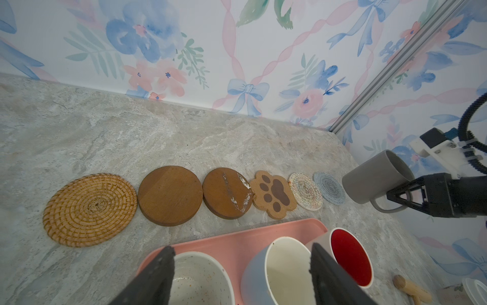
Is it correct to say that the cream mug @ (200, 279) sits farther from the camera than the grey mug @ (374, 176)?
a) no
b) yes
a
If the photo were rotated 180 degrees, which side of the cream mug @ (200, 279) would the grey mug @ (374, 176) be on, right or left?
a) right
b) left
b
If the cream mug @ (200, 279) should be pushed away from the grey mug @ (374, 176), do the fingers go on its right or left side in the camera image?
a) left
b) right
b
